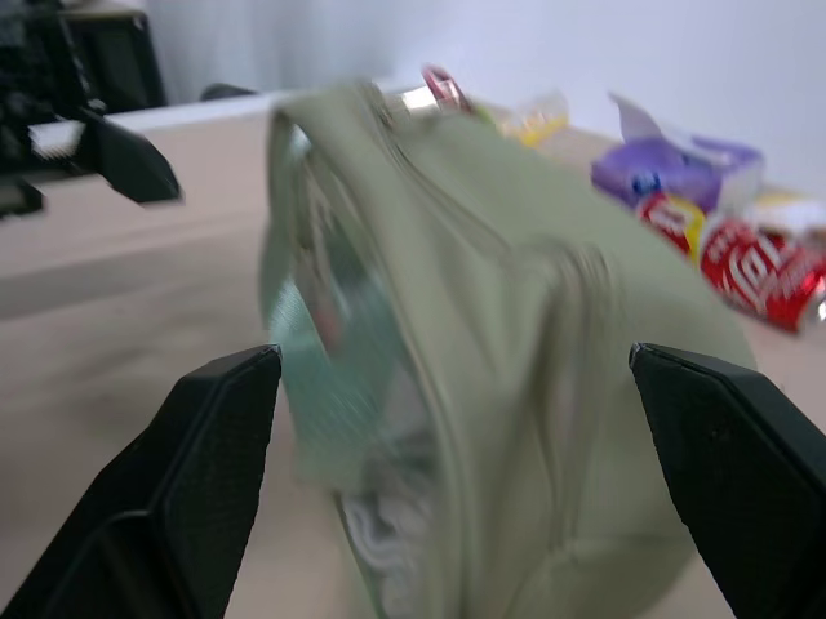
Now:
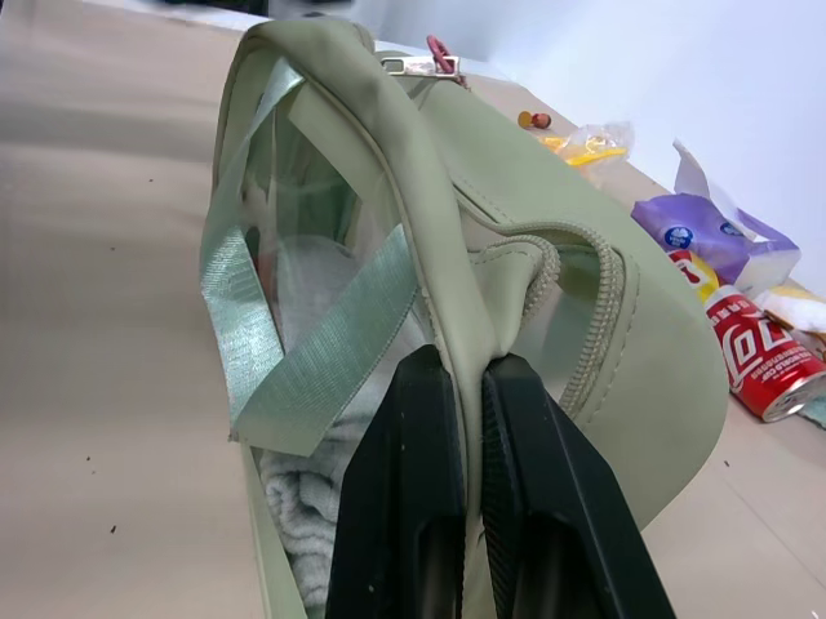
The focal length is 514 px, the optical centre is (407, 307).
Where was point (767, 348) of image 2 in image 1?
[775, 263]
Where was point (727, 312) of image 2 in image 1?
[723, 239]
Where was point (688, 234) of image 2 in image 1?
[654, 175]
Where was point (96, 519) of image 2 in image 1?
out of view
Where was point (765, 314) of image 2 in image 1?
[760, 228]
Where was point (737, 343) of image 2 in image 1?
[746, 267]
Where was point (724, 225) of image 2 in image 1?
[685, 157]
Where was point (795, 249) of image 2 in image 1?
[759, 156]
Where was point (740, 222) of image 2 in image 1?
[699, 149]
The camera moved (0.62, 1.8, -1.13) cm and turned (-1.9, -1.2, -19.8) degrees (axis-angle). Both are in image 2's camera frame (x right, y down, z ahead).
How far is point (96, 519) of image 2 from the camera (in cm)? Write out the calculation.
Match in image 1: out of view, so can't triangulate
Depth by eye ≈ 19.6 cm
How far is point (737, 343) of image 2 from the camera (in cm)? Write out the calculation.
Match in image 1: (746, 267)
Lens distortion: small
Without the rotation = (746, 267) rotated by (1.9, 1.2, 19.8) degrees = (758, 370)
Disparity in y = 370 − 343 = 27 px
Pixels from centre = 370 − 307 = 63 px
Depth = (focal length × move down − pixels from centre × move ahead) ÷ disparity = (514 × 1.8 − 63 × (-1.13)) ÷ 27 = (925.2 − (-71.19)) ÷ 27 = 996.39 ÷ 27 = 36.9 cm
